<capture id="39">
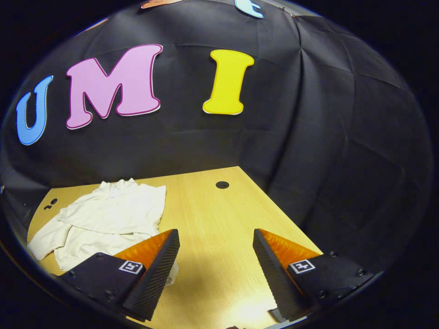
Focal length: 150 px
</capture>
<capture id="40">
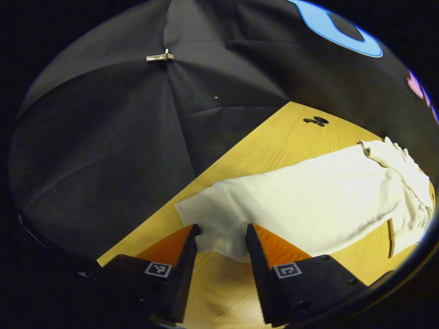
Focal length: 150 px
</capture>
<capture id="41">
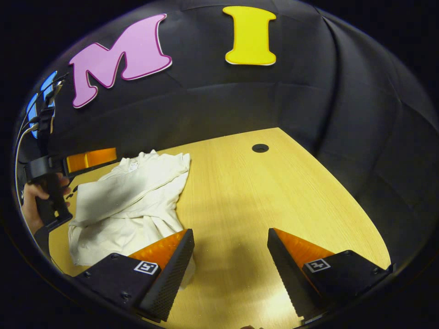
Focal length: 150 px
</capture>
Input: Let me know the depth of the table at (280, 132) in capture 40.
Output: 12.6 inches
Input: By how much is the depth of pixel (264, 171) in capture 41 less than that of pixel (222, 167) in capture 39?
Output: 14.1 inches
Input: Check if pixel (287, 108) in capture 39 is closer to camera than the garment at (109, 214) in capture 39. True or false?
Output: false
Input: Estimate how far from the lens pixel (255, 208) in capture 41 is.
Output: 10.9 inches
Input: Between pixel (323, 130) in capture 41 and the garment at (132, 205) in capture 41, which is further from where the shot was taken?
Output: pixel (323, 130) in capture 41
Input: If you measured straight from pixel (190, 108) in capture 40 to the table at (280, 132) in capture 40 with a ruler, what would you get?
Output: 14.2 inches
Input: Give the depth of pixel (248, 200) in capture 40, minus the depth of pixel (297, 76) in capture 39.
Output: -13.0 inches
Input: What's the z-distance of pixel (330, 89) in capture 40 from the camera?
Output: 13.6 inches
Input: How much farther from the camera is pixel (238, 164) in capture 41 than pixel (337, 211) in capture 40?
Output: 10.5 inches
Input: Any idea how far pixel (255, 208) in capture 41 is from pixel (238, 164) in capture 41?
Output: 6.5 inches
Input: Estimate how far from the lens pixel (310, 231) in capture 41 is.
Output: 7.9 inches
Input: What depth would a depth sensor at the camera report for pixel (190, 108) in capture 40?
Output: 20.5 inches
